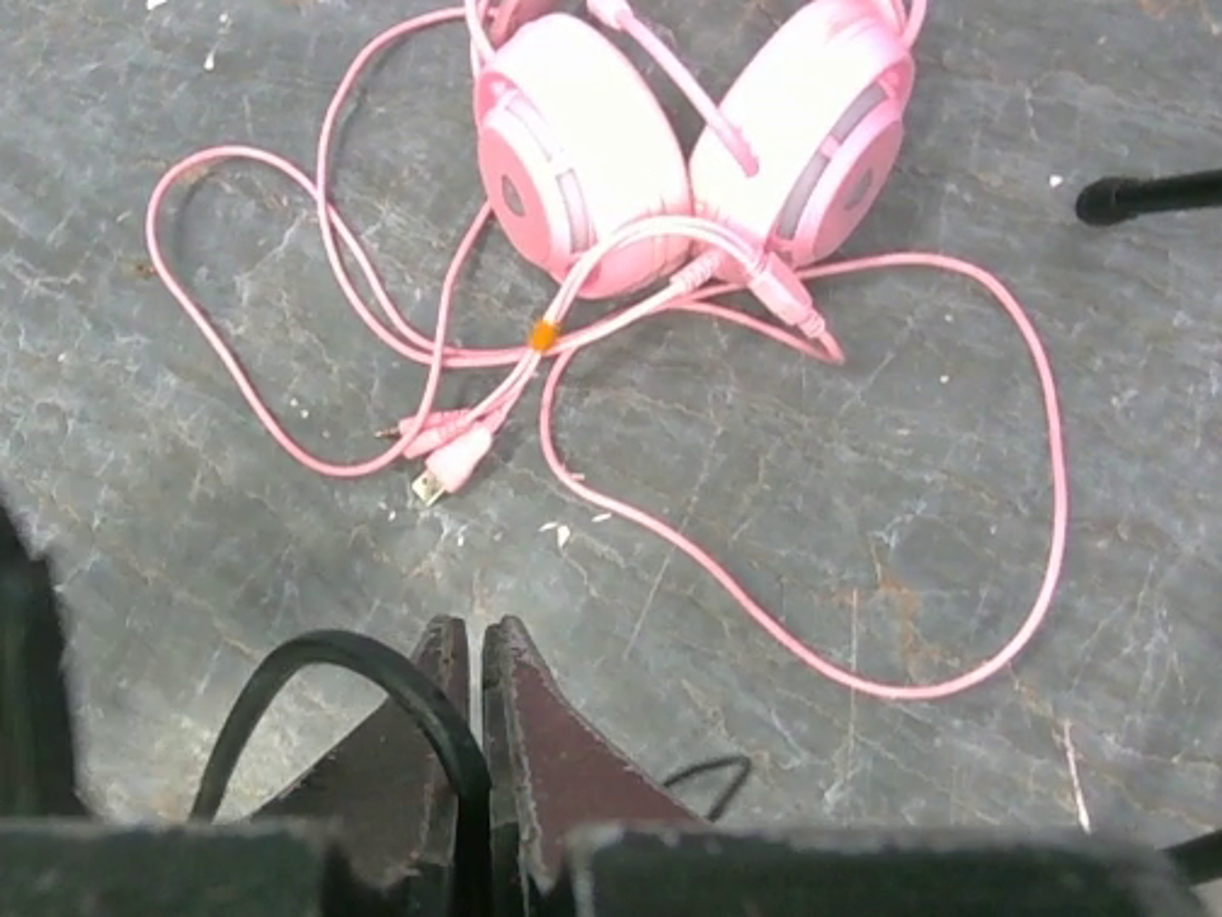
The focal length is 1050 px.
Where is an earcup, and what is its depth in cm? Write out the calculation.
Position in the image: (813, 103)
Edges: (749, 236), (876, 12)
Span in pixels = √((876 − 749)² + (236 − 12)²) = 257 px
Actual span ≈ 8.5 cm
Depth = focal length × actual span / span in pixels = 1050 × 8.5 / 257 = 34.7 cm
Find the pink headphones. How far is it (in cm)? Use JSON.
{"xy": [583, 168], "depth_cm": 35.9}
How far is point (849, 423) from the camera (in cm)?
42.0
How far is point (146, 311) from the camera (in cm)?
47.7
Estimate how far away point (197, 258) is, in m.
0.478
